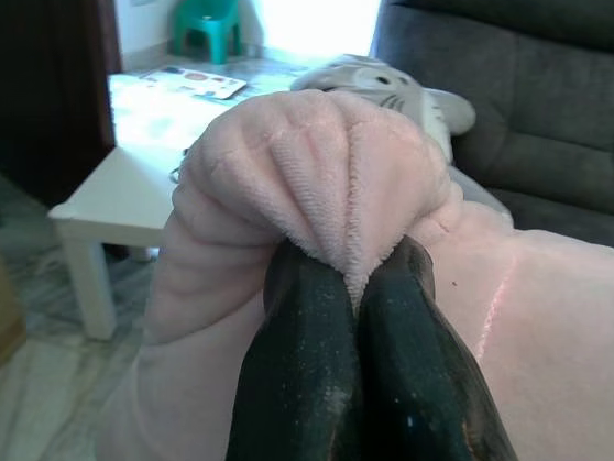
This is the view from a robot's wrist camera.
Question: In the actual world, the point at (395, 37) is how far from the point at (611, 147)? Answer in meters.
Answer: 0.498 meters.

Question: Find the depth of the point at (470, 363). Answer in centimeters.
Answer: 6.2 centimeters.

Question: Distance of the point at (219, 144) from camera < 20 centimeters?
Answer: Yep.

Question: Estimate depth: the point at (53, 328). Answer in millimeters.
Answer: 1029 millimeters.

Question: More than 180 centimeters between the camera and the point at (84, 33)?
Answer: Nope.

